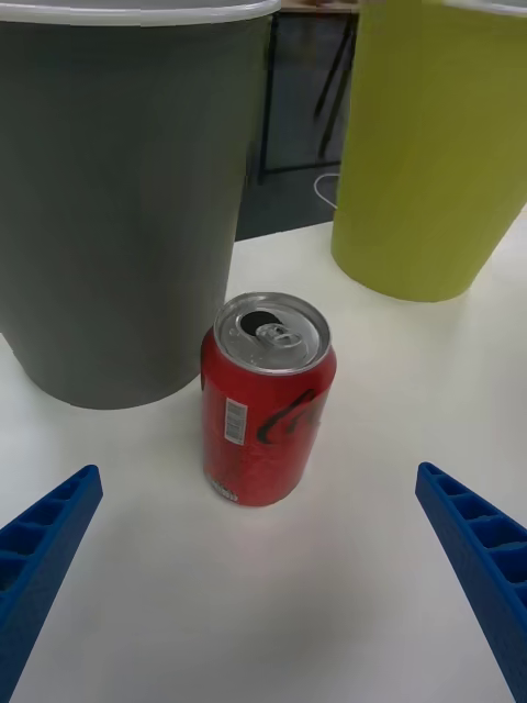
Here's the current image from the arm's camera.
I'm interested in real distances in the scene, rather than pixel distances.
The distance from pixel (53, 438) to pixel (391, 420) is 23.5 centimetres.
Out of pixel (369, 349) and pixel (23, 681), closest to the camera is pixel (23, 681).
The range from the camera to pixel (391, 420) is 31.9 centimetres.
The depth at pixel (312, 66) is 378.6 centimetres.
